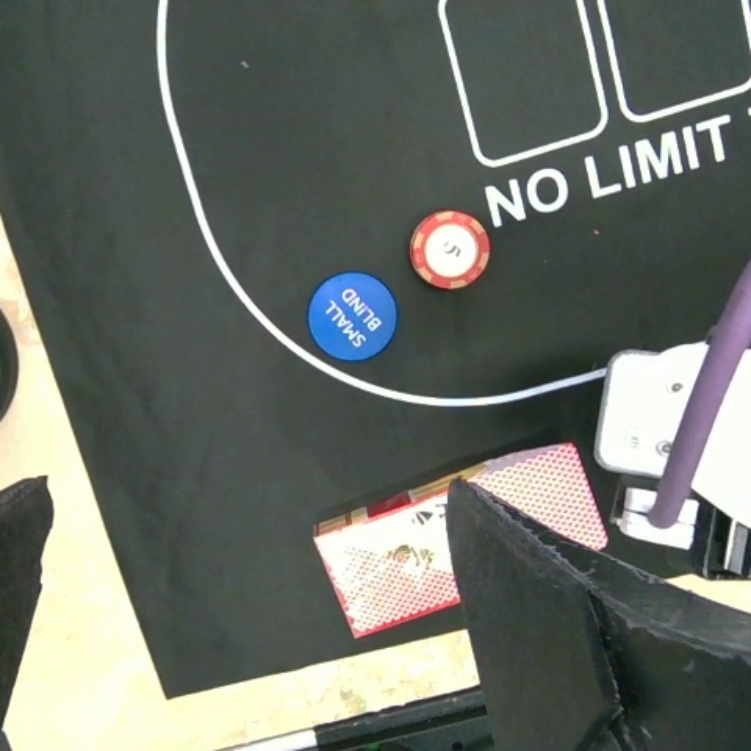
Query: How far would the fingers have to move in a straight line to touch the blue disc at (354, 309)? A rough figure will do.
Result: 9 in
